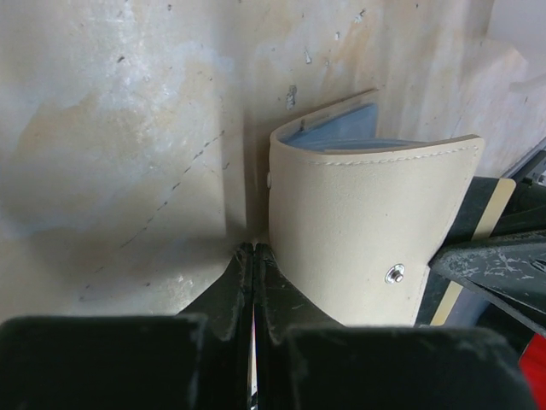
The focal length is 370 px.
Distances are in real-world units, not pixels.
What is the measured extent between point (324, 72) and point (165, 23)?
0.068 m

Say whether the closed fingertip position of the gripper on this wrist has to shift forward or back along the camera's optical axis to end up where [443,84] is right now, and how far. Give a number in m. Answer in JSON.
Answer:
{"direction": "forward", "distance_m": 0.069}

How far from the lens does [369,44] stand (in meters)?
0.155

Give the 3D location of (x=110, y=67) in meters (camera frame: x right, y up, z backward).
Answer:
(-0.040, 0.034, -0.087)

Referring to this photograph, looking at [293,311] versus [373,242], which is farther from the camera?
[373,242]

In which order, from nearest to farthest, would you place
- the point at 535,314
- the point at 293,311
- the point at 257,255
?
1. the point at 293,311
2. the point at 257,255
3. the point at 535,314

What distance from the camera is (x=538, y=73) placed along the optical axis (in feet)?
0.701

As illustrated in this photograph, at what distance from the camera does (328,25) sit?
134 mm

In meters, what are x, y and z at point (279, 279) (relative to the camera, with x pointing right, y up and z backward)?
(0.002, -0.021, -0.103)

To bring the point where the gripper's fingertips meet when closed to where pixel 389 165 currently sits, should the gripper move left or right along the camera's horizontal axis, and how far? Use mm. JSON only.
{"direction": "right", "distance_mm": 44}

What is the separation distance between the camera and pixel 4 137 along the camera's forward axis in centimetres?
7.8

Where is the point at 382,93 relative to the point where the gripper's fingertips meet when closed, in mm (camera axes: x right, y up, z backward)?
(60, 72, -27)

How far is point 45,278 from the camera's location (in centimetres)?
9.7

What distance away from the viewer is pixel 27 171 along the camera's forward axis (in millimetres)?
83

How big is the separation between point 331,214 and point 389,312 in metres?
0.059

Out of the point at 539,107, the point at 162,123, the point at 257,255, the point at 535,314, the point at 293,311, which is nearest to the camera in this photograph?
the point at 293,311

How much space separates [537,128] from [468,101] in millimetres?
248

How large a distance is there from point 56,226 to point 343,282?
0.313ft

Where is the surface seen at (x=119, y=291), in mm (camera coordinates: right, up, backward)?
(-49, -28, -116)

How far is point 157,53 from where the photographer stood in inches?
3.71

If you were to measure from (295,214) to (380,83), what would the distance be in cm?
8.4

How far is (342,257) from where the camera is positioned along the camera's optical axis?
0.131 metres

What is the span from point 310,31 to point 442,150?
6.0 cm

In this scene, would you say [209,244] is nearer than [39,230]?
No

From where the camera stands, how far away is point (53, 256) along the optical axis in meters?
0.096

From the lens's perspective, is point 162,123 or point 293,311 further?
point 162,123

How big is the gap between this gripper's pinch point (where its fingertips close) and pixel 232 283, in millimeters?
49
